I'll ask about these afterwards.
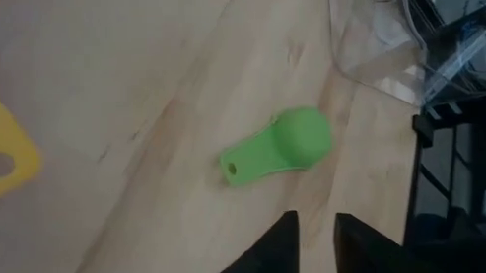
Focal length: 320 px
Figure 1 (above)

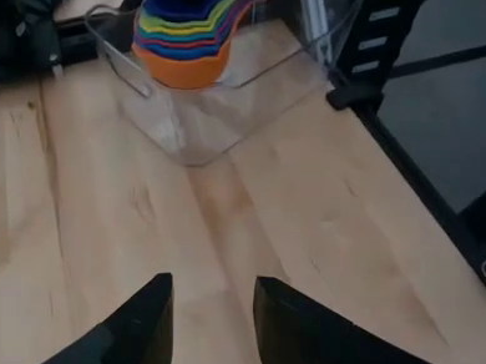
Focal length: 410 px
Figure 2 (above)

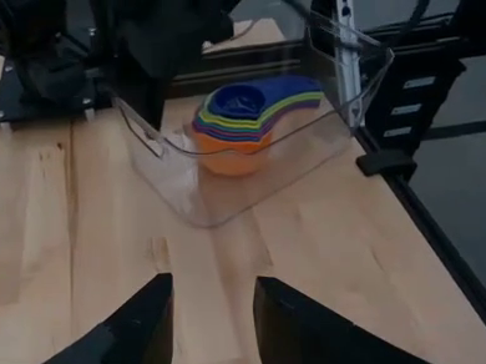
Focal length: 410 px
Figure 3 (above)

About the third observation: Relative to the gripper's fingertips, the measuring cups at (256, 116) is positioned 6 centimeters right, 2 centimeters up and 32 centimeters forward.
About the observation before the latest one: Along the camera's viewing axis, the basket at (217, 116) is 46 centimeters out.
